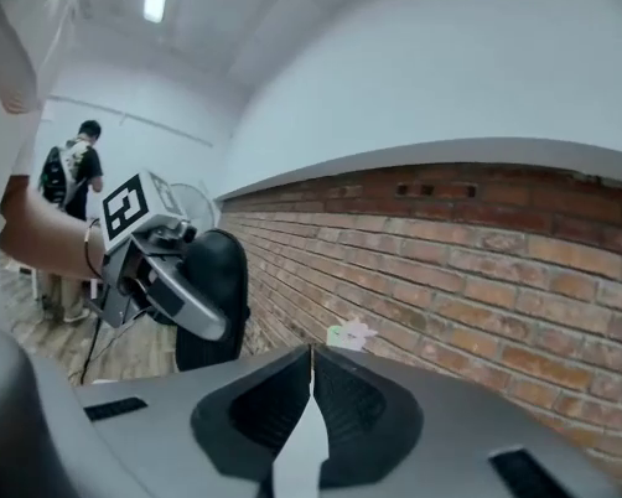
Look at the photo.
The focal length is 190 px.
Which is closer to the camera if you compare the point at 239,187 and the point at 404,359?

point at 404,359

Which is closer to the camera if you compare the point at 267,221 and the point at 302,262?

point at 302,262

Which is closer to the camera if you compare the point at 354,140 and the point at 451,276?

point at 451,276

